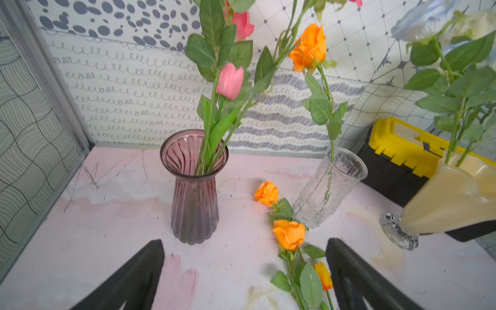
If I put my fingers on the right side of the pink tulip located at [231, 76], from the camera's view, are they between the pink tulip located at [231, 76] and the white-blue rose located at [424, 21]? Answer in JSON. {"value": "yes"}
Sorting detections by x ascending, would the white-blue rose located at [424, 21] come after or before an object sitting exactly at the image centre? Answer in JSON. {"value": "after"}
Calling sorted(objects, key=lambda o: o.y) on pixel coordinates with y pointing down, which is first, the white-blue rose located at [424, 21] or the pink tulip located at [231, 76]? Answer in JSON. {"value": "the white-blue rose"}
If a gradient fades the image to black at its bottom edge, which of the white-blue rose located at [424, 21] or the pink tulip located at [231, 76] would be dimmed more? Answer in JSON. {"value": "the pink tulip"}
